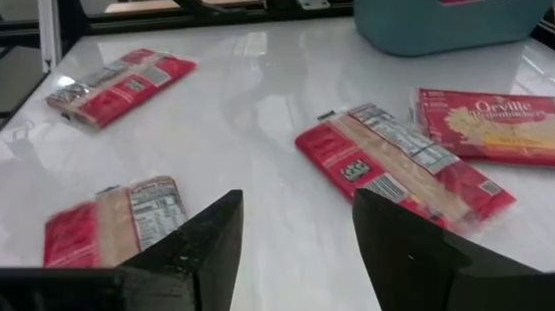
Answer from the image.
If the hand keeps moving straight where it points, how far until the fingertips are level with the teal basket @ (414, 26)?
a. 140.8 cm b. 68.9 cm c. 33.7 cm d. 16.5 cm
c. 33.7 cm

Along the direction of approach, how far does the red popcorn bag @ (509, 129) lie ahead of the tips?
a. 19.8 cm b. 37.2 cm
a. 19.8 cm

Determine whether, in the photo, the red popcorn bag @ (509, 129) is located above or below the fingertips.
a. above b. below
a. above

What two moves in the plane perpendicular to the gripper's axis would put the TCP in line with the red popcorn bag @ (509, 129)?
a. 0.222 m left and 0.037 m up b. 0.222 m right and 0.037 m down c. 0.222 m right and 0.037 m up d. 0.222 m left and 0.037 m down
b. 0.222 m right and 0.037 m down

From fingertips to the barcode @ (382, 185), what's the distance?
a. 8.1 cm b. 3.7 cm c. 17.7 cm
c. 17.7 cm

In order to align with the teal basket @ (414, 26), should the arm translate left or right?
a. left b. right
b. right

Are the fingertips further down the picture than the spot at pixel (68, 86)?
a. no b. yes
b. yes

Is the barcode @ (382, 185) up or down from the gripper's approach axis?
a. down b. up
a. down

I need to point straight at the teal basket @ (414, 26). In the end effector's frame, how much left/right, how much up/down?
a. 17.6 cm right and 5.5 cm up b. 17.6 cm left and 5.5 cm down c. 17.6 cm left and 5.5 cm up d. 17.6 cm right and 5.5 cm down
a. 17.6 cm right and 5.5 cm up

